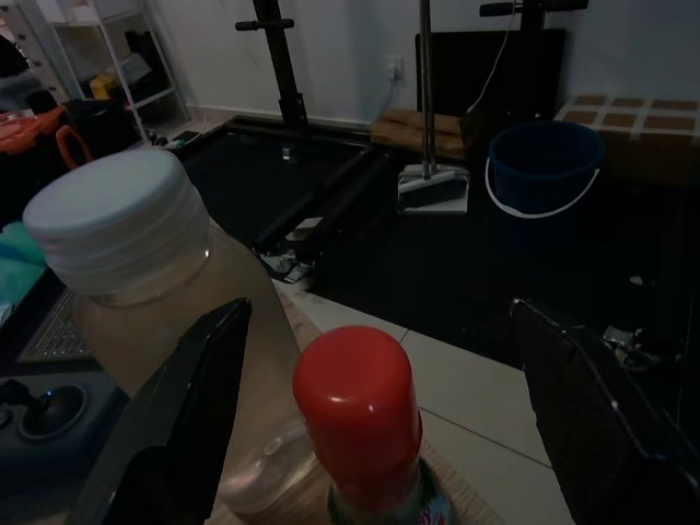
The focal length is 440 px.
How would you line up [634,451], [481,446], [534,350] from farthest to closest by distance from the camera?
1. [481,446]
2. [534,350]
3. [634,451]

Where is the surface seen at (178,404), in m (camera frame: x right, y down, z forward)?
(-0.027, 0.022, 0.069)

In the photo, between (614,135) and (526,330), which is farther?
(614,135)

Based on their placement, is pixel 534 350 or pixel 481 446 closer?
pixel 534 350

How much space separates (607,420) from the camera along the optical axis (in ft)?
0.23

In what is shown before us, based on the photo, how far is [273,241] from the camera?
121.9 cm

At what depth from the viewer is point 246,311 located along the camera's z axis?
0.10m

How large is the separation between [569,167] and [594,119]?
12.8 cm

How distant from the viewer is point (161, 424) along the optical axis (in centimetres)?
6.5

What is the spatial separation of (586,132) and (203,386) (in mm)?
1144

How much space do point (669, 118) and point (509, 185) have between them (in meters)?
0.40

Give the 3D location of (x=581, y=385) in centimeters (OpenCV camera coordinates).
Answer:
(4.0, 2.2, 7.6)

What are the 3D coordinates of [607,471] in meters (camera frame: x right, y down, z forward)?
(0.040, 0.033, 0.068)

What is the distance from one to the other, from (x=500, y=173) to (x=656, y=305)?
416 millimetres

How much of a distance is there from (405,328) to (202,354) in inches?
36.21

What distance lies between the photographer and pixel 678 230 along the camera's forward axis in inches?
36.17

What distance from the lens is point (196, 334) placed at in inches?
3.32

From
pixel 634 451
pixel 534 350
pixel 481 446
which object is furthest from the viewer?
pixel 481 446

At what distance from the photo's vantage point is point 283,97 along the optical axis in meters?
1.53

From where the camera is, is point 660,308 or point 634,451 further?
point 660,308

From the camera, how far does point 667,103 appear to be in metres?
1.06

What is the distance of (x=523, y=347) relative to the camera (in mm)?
101
